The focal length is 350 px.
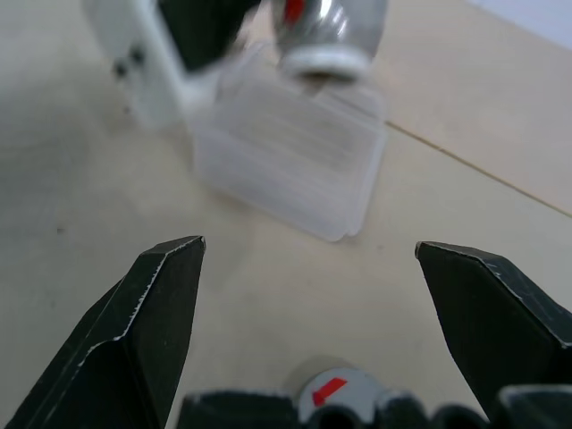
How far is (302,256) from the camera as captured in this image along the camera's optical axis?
0.197 m

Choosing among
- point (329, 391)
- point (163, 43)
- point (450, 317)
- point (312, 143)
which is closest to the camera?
point (450, 317)

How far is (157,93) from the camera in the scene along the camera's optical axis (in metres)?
0.122

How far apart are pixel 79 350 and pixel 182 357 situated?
3.0 centimetres

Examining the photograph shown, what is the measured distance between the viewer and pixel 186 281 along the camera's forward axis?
3.43 inches

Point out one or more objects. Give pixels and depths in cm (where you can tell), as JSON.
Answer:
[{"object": "grey lid", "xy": [334, 390], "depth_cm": 15.7}, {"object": "clear plastic box", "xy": [291, 164]}]

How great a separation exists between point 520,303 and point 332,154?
0.195m

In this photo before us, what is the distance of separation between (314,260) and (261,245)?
31mm

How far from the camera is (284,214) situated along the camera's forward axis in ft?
0.686

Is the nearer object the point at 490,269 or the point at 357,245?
the point at 490,269

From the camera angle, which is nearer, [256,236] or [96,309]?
[96,309]

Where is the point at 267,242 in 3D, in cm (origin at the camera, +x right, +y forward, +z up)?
(-0.8, 19.7, -1.6)

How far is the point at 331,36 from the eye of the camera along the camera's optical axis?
152mm

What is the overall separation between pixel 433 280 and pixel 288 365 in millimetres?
91

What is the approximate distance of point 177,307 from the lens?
0.079 meters

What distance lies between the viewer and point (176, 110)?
12.3cm

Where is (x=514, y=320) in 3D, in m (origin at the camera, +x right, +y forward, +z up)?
(0.043, 0.064, -0.020)

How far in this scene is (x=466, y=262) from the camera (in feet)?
0.255
